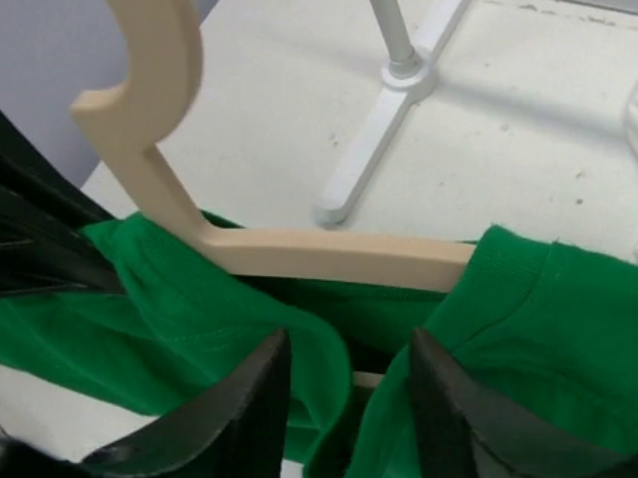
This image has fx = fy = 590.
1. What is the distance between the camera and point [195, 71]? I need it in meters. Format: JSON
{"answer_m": 0.131}
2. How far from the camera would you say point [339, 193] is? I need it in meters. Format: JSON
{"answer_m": 0.590}
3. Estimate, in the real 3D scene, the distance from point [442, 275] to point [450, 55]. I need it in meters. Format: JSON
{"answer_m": 0.525}
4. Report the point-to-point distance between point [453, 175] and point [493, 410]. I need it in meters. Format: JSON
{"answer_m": 0.499}
